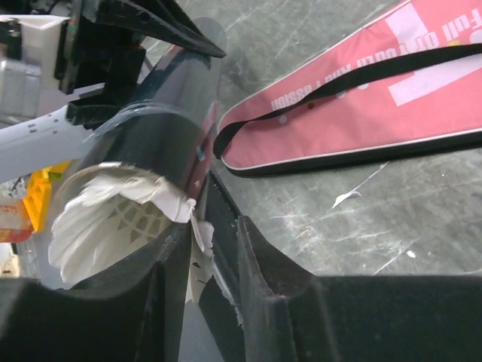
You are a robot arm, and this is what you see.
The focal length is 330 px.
[request] If the photo is revealed on screen with a downward wipe, which of the black strap at (406, 63) or the white feather shuttlecock at (93, 231) shows up first?
[reply] the black strap
[request] Which should a helper touch first if told to work through the objects from right to left in this photo, the black strap at (406, 63) or the white feather shuttlecock at (93, 231)?
[reply] the black strap
[request] In a mirror-image copy of this picture, where would the black strap at (406, 63) be relative to the white feather shuttlecock at (93, 231): right or left?
[reply] left
[request] After applying np.flipud to the image, which would appear lower, the black strap at (406, 63) or the white feather shuttlecock at (93, 231)?
[reply] the black strap
